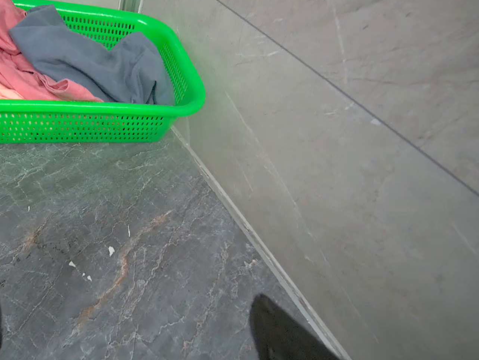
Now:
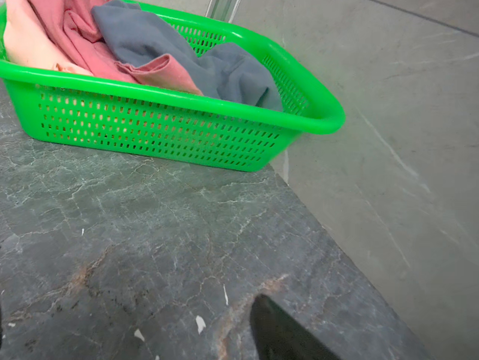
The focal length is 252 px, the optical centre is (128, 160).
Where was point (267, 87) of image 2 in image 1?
[155, 81]
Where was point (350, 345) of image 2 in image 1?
[203, 244]
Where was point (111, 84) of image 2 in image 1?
[31, 104]
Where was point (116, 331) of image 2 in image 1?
[57, 265]
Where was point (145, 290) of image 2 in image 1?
[75, 237]
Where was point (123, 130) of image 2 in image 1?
[50, 129]
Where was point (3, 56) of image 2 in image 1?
out of view
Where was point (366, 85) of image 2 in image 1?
[225, 69]
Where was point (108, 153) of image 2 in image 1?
[43, 145]
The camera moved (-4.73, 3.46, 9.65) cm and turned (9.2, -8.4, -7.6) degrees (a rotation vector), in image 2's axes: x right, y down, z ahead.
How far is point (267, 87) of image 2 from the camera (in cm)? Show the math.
Match in image 1: (155, 81)
Lens distortion: small, but non-square pixels can throw off triangulation
Depth by eye ≈ 27.8 cm
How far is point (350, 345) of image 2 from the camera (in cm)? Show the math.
Match in image 1: (203, 244)
Lens distortion: small, but non-square pixels can throw off triangulation
Depth by eye ≈ 19.5 cm
